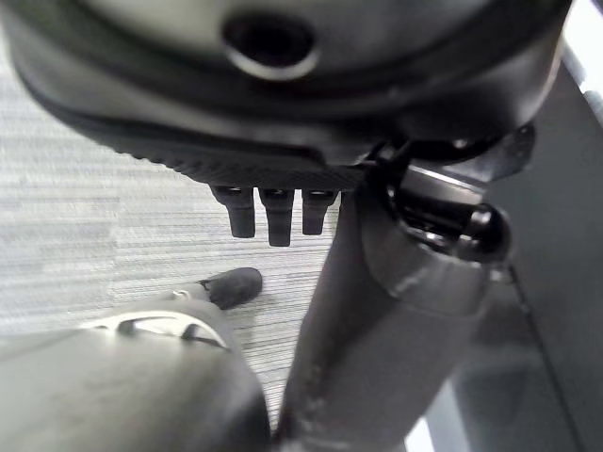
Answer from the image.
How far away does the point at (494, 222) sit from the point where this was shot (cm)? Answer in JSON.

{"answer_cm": 6.2}

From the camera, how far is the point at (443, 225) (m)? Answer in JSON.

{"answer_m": 0.065}

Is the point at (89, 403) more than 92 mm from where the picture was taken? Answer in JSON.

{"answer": true}

